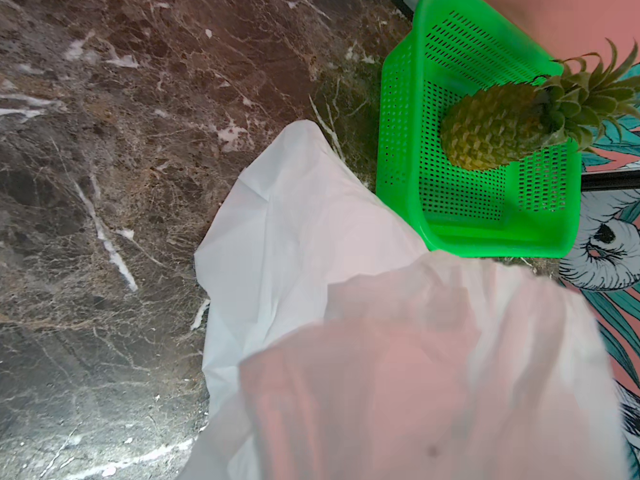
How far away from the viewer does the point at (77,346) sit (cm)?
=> Somewhere near 25.5cm.
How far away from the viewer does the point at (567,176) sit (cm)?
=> Somewhere near 47.3cm.
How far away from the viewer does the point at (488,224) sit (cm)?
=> Somewhere near 50.5cm.
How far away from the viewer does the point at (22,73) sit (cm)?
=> Somewhere near 22.9cm.
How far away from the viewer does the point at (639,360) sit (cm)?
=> Somewhere near 57.2cm.
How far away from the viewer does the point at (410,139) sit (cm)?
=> Somewhere near 29.6cm.
